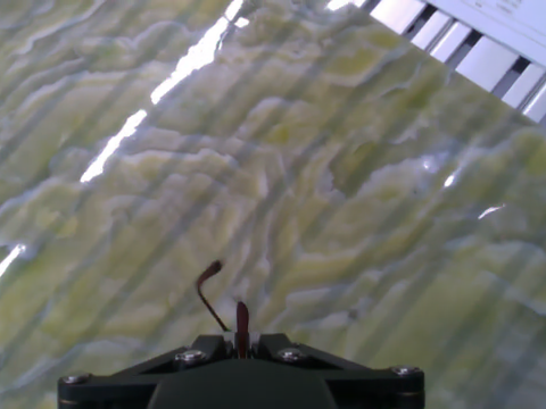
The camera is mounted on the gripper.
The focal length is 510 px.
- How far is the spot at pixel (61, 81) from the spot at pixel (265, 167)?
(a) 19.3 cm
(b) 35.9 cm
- a
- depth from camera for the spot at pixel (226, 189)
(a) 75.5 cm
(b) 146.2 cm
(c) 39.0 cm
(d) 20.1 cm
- c
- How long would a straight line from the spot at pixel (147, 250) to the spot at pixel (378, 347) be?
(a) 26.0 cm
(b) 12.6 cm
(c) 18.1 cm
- c
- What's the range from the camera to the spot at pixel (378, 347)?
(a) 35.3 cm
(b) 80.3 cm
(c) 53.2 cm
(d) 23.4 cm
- a
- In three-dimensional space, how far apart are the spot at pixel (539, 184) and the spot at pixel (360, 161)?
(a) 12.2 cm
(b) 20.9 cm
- a
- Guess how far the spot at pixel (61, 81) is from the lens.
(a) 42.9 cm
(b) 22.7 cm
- a
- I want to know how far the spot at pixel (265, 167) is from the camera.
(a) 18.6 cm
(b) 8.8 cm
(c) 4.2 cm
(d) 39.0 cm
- d
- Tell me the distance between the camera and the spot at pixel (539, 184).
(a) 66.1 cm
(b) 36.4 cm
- b
